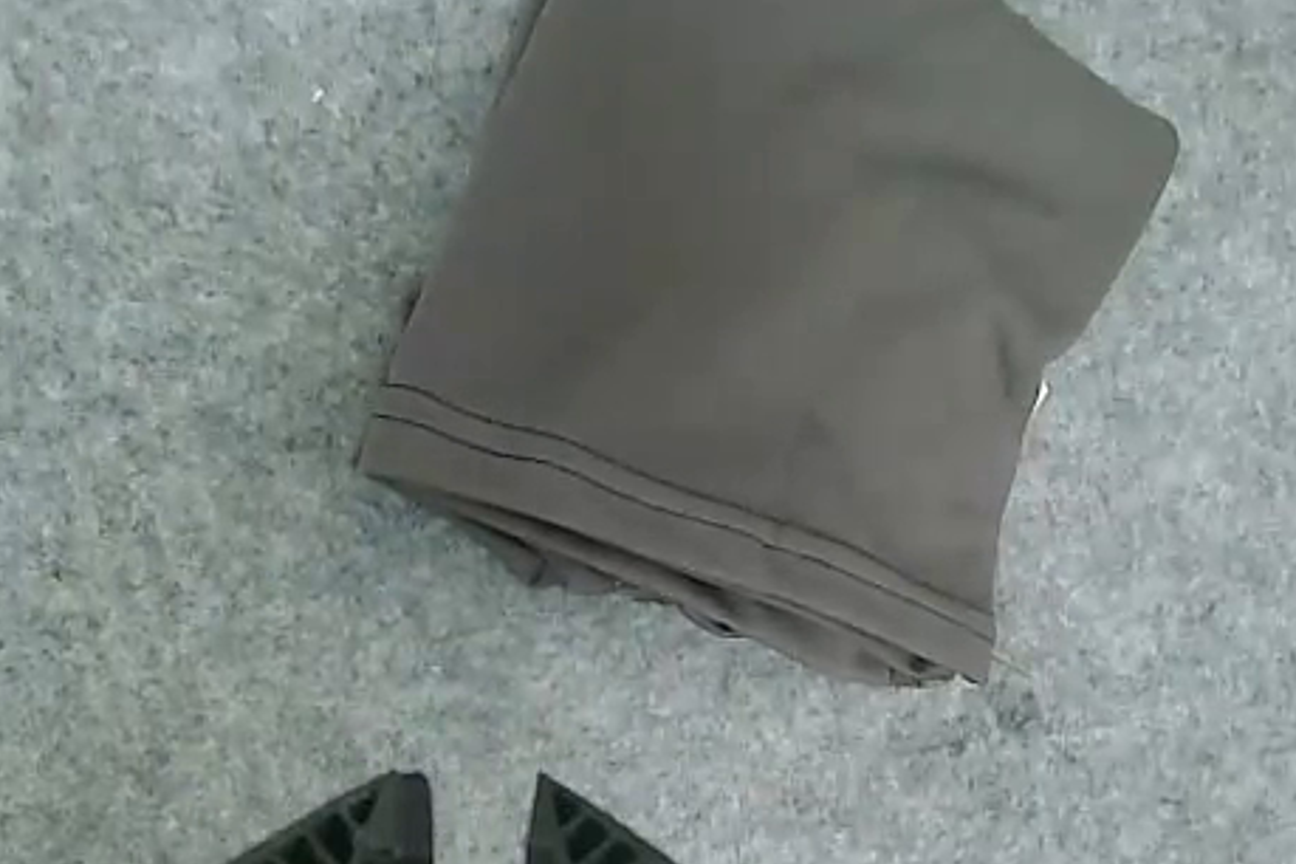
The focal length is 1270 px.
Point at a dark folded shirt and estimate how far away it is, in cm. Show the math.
Position in the image: (777, 269)
Endpoints: (473, 166), (1043, 375)
Apparent span = sqrt((1043 - 473)^2 + (375 - 166)^2) = 607 px
True span ≈ 14.3 cm
Distance = focal length * true span / apparent span = 1270 * 14.3 / 607 = 29.9 cm
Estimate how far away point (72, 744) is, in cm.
26.4
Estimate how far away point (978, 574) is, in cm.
29.8
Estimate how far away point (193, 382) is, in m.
0.269
